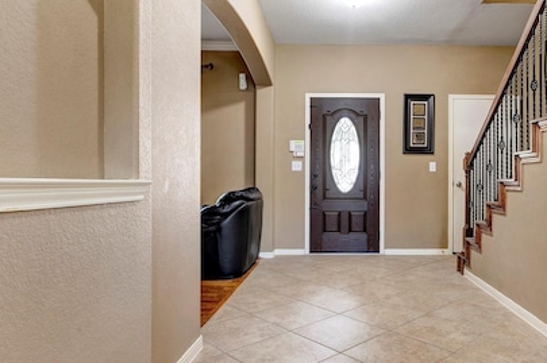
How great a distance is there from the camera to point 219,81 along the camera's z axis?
5.22 meters

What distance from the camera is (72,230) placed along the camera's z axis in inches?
44.4

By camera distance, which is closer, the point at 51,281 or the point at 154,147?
the point at 51,281

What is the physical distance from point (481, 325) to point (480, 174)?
1731mm

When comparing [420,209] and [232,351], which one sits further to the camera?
[420,209]

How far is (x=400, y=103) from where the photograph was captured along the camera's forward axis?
178 inches

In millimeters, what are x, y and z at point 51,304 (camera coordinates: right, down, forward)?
(-548, 312, 1054)

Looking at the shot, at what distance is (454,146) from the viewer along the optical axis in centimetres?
440

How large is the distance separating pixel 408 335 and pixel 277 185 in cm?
282

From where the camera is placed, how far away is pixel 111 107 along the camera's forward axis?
1458 millimetres

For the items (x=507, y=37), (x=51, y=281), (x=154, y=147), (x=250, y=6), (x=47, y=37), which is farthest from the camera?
(x=507, y=37)

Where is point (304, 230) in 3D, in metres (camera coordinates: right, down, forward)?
(0.44, 0.63, 4.76)

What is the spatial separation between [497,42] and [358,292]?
141 inches

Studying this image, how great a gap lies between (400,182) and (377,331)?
2579mm

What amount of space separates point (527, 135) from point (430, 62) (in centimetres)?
208

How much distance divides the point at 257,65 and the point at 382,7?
4.84 feet

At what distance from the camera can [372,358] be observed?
2.00 m

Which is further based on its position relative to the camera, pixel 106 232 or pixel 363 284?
pixel 363 284

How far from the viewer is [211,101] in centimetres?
525

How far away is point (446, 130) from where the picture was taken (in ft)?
14.5

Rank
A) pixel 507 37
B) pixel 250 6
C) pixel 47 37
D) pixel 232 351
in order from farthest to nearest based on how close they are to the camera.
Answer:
pixel 507 37, pixel 250 6, pixel 232 351, pixel 47 37

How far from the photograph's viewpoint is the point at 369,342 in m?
2.20

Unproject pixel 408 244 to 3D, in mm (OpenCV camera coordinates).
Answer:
(1761, 821, 4523)
